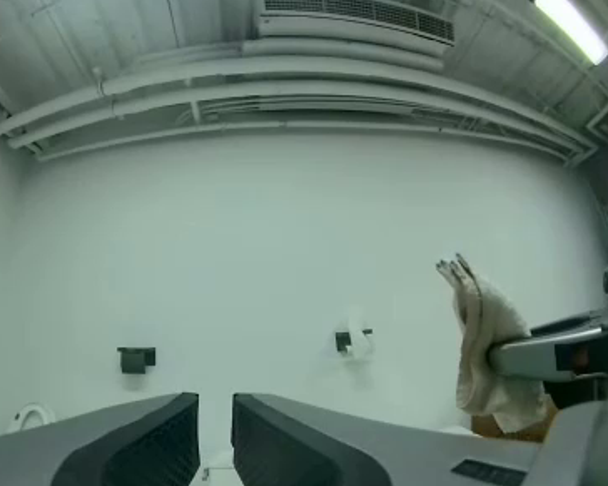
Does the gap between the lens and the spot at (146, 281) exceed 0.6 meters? Yes
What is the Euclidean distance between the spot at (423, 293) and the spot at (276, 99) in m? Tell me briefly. Roughly 1.63 meters.
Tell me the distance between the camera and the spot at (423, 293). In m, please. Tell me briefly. 1.64 meters or so.
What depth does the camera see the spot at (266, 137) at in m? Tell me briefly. It's about 1.81 meters away.
